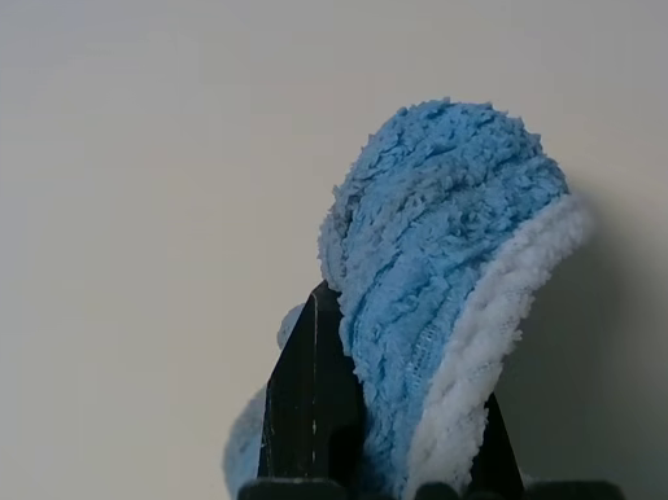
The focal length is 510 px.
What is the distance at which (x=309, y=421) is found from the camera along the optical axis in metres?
0.08

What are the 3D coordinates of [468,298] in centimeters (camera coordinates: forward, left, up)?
(8.0, -2.1, -0.8)

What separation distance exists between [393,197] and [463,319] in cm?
3.1

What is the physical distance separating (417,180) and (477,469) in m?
0.05

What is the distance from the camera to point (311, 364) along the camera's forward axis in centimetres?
9.0

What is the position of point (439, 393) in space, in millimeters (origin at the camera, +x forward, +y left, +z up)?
(76, -16, -21)

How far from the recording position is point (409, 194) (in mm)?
97

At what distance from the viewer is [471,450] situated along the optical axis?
0.07 meters

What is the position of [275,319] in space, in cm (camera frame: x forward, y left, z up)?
(22.6, 2.6, -3.1)

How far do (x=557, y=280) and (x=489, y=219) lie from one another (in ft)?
0.37

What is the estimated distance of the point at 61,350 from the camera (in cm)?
27.0

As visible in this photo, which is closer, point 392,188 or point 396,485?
point 396,485

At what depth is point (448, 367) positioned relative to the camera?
7.6 cm

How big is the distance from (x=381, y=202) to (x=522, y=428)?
0.11 meters

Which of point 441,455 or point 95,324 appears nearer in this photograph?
point 441,455

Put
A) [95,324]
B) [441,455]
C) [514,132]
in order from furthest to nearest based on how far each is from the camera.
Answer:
[95,324] → [514,132] → [441,455]

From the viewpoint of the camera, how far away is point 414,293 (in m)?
0.09

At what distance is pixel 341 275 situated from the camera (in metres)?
0.11

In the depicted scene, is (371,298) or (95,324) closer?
(371,298)

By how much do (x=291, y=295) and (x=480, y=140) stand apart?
142 millimetres

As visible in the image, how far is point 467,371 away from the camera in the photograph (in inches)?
2.98

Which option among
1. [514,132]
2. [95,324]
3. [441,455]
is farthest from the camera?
[95,324]
